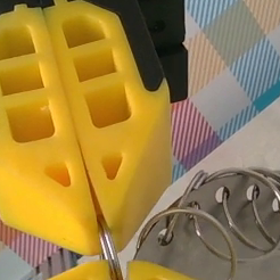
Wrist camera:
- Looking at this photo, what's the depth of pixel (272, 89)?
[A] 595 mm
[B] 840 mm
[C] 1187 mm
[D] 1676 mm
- B
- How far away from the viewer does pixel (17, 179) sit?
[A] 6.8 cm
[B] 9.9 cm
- B
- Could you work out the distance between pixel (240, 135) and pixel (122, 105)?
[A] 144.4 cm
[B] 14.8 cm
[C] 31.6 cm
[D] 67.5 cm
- D
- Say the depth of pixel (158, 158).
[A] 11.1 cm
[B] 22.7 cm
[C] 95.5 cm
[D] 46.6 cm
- A
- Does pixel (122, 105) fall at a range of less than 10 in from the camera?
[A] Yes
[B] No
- A
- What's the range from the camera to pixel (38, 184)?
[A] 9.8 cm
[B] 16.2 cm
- A
